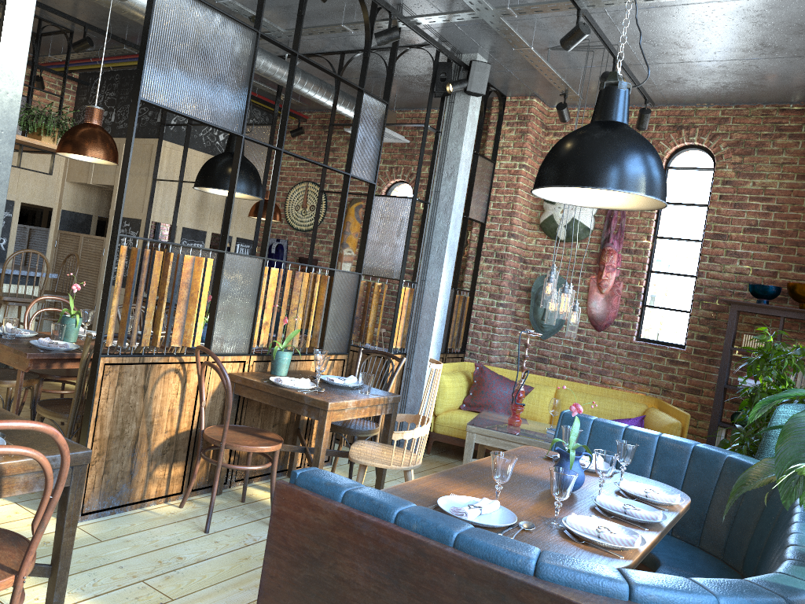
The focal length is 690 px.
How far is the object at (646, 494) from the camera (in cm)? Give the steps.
Opposite edges: (619, 488), (682, 499)
True span: about 27.4 cm
Apparent span = sqrt((682 - 619)^2 + (499 - 488)^2) = 64 px
Depth = focal length * true span / apparent span = 690 * 27.4 / 64 = 295.4 cm
